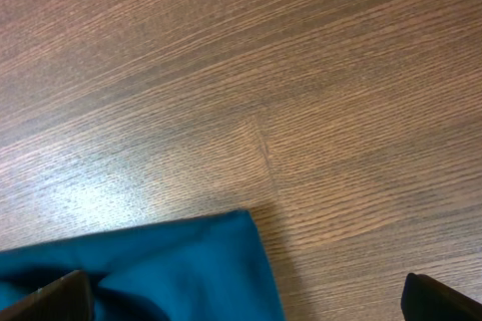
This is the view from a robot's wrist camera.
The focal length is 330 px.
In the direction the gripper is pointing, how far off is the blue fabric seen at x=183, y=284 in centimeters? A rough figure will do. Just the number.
10
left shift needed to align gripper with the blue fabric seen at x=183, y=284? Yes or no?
Yes.
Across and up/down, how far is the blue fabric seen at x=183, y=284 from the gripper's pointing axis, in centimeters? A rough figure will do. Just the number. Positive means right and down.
(-5, 10)
